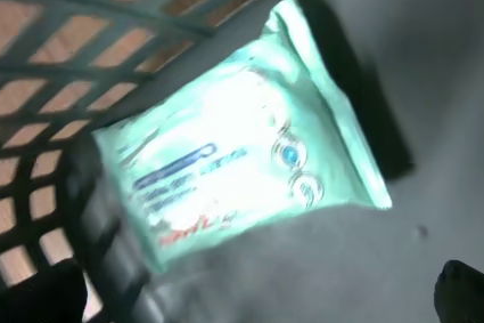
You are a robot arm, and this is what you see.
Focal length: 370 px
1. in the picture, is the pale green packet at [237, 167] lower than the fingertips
No.
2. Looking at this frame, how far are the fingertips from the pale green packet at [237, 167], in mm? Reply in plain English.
63 millimetres, roughly.
